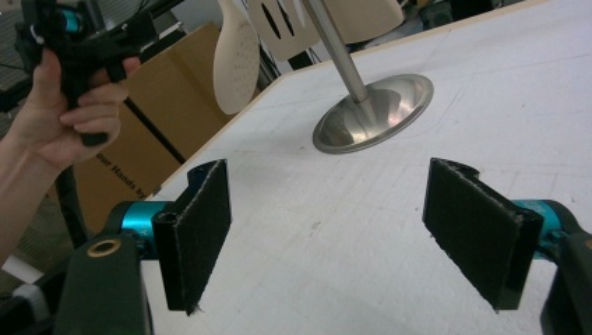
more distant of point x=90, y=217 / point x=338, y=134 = point x=90, y=217
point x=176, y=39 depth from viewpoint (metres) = 2.12
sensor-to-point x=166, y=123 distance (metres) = 1.93
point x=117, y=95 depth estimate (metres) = 0.33
